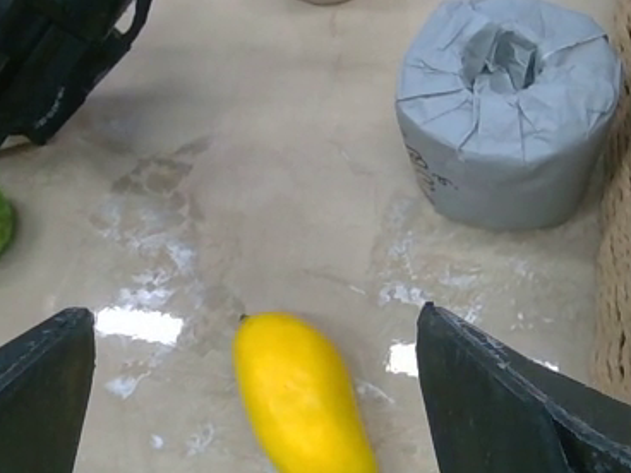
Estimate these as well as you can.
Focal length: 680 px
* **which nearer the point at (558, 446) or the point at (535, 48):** The point at (558, 446)
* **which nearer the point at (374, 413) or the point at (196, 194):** The point at (374, 413)
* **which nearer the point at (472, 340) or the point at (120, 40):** The point at (472, 340)
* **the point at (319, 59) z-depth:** 523 mm
